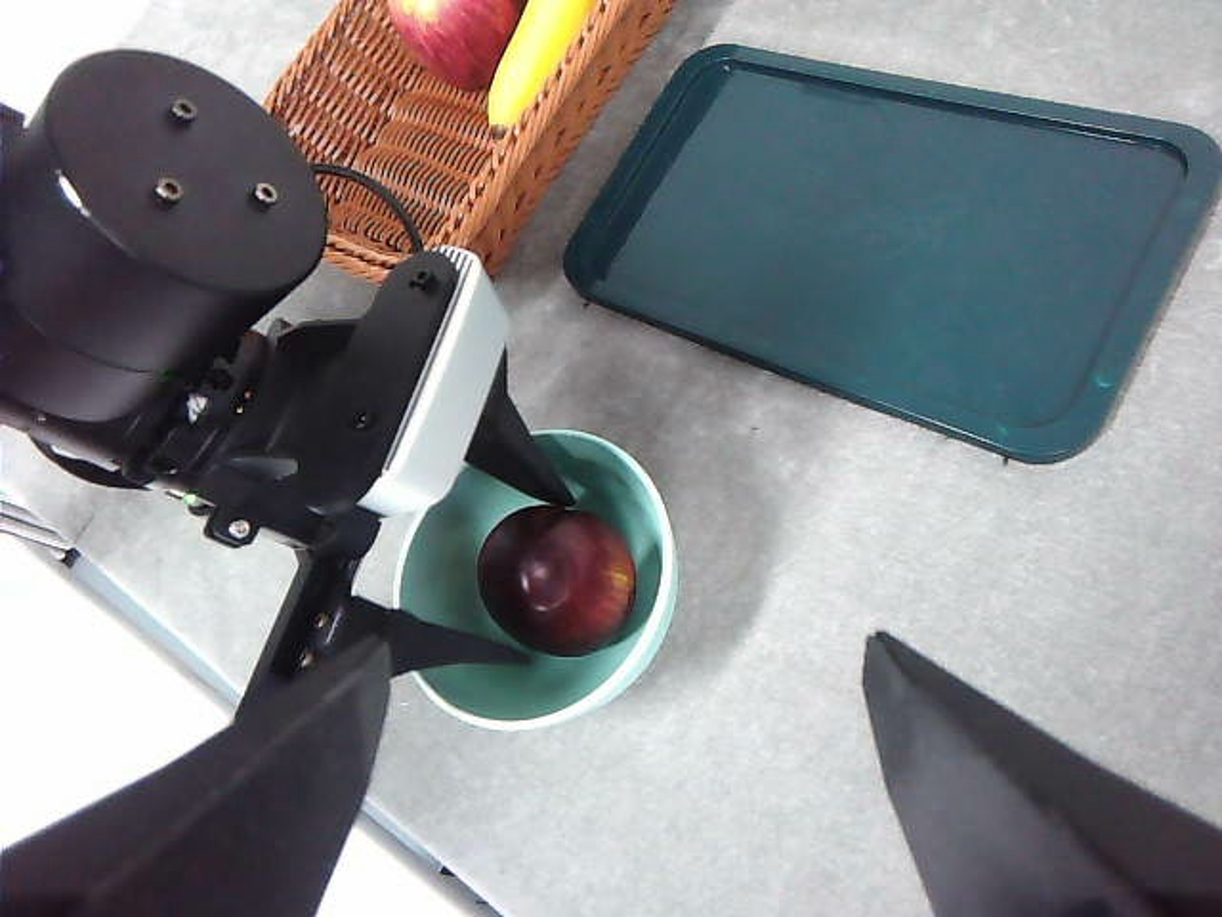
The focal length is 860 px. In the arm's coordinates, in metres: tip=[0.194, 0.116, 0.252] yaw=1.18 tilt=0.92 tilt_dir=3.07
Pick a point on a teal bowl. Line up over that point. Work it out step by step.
Teal bowl: at (554, 688)
Where the gripper would land: (866, 812)
Error right in the image ~ -0.105 m
Error up in the image ~ 0.042 m
Image right, in the arm's axes = (cos(yaw), sin(yaw)) = (cos(1.18), sin(1.18)) = (0.381, 0.925)
Image up, in the arm's axes = (-sin(yaw), cos(yaw)) = (-0.925, 0.381)
Move = error right * image right + error up * image up = -0.105 * (0.381, 0.925) + 0.042 * (-0.925, 0.381) = (-0.079, -0.081) m
New position = tip + move = (0.194, 0.116) + (-0.079, -0.081) = (0.115, 0.035) m
Distance to move = sqrt((-0.079)**2 + (-0.081)**2) = 0.113 m
Lined up already (within 0.02 m)? 0.113 >= 0.02, so no
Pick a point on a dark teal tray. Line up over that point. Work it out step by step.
Dark teal tray: at (948, 256)
Where the gripper would land: (866, 812)
Error right in the image ~ 0.065 m
Error up in the image ~ 0.224 m
Image right, in the arm's axes = (cos(yaw), sin(yaw)) = (cos(1.18), sin(1.18)) = (0.381, 0.925)
Image up, in the arm's axes = (-sin(yaw), cos(yaw)) = (-0.925, 0.381)
Move = error right * image right + error up * image up = 0.065 * (0.381, 0.925) + 0.224 * (-0.925, 0.381) = (-0.182, 0.145) m
New position = tip + move = (0.194, 0.116) + (-0.182, 0.145) = (0.012, 0.261) m
Distance to move = sqrt((-0.182)**2 + 0.145**2) = 0.233 m
Lined up already (within 0.02 m)? 0.233 >= 0.02, so no
